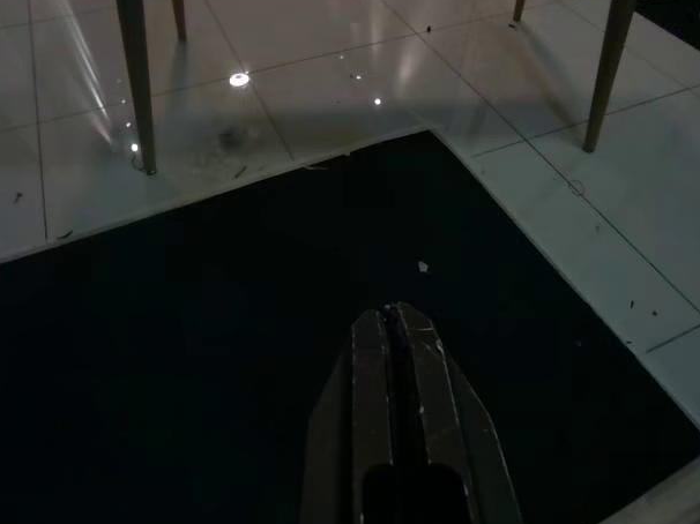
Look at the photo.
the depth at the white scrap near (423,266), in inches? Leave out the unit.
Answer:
35.1
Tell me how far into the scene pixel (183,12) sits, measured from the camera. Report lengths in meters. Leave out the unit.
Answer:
1.291
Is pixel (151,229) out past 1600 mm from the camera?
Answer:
No.
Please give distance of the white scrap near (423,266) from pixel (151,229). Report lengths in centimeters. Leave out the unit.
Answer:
53.6
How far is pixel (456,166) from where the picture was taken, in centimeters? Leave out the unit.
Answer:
104.8
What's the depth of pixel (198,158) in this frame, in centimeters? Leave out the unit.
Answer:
104.8
